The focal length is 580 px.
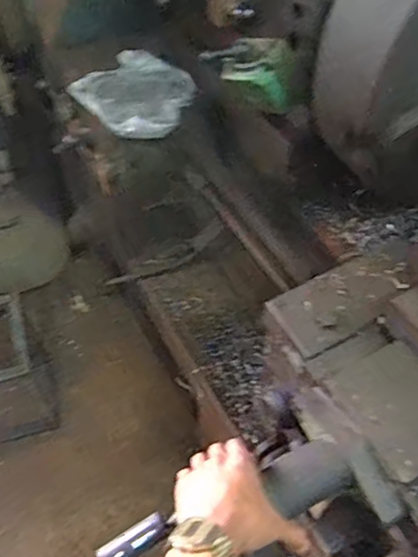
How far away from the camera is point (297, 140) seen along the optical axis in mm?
979

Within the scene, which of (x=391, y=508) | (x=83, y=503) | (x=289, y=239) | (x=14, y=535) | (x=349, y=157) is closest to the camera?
(x=391, y=508)

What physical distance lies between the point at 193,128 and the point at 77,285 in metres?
0.839

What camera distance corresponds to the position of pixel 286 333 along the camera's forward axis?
731 millimetres

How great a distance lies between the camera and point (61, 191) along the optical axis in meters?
1.463

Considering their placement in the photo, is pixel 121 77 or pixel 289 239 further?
pixel 121 77

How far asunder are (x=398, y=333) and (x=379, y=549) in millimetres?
262

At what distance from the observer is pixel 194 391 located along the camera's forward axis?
3.990 ft

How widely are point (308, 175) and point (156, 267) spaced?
50.5 centimetres

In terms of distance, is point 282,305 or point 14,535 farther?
point 14,535

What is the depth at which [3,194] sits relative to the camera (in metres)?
1.434

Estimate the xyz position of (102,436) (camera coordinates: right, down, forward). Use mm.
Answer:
(-280, 415, 1526)

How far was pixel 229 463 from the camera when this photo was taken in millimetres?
550

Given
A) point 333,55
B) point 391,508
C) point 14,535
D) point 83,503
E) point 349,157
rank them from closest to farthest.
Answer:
point 391,508 < point 333,55 < point 349,157 < point 14,535 < point 83,503

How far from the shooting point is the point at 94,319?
1704 mm

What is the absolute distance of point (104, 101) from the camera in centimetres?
109.7

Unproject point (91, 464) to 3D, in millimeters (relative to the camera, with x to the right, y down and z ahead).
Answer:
(-305, 480, 1506)

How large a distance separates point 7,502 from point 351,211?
1.110 meters

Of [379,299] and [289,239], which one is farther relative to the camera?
[289,239]

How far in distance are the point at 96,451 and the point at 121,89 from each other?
3.013 feet

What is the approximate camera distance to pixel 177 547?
0.459 meters

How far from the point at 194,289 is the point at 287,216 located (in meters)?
0.401

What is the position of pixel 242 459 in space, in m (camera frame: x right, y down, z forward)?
(0.031, 0.172, 0.561)
